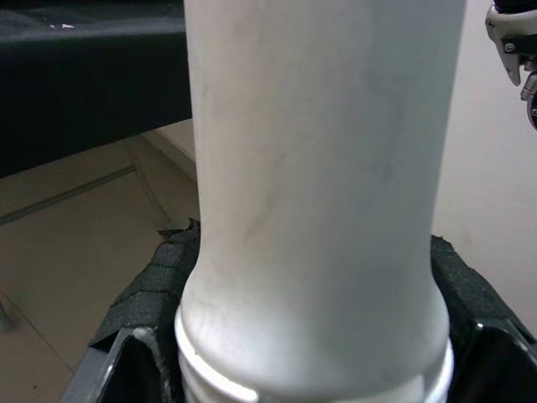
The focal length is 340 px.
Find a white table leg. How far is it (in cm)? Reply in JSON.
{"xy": [319, 193], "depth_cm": 5.6}
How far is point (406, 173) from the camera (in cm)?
6.0
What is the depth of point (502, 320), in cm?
6.0
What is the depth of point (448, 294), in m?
0.068
